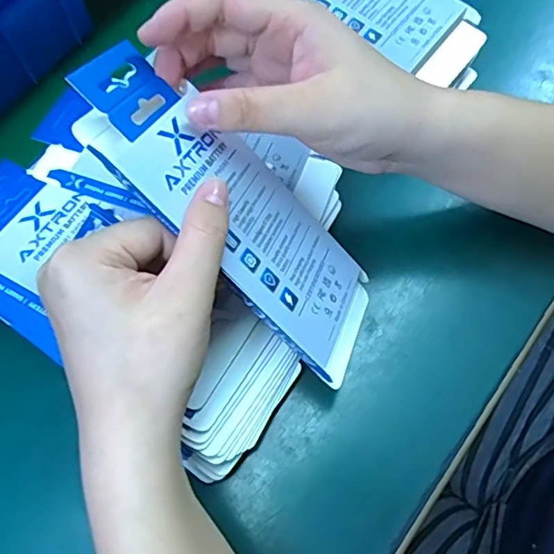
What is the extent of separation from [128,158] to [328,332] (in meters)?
0.126

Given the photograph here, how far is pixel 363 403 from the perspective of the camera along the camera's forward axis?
0.319 meters

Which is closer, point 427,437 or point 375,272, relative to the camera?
point 427,437

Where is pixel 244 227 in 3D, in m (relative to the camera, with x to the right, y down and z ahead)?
(-0.016, -0.024, 0.260)

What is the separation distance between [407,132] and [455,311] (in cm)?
13.0

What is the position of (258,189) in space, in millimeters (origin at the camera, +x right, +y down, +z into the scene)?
(-9, -45, 280)

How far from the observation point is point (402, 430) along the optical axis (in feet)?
1.028

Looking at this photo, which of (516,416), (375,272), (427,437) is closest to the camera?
(427,437)

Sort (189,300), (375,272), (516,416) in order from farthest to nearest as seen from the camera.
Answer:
(516,416)
(375,272)
(189,300)

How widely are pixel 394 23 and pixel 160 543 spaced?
0.324m

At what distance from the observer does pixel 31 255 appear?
30.7cm

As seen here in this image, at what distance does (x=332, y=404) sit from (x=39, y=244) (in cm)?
19.3

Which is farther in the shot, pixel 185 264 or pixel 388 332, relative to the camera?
pixel 388 332

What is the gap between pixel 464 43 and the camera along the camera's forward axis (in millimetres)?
368

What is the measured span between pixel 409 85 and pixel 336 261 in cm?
9.8

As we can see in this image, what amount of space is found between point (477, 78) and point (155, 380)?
0.314 metres

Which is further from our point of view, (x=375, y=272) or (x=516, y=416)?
(x=516, y=416)

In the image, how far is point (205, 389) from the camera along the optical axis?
10.93 inches

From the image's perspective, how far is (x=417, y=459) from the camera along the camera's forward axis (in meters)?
0.307

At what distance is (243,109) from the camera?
24.4 centimetres

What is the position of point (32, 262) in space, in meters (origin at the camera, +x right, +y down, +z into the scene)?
(-0.137, -0.008, 0.305)

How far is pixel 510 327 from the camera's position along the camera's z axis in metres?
0.327

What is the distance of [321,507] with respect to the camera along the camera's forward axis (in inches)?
11.80
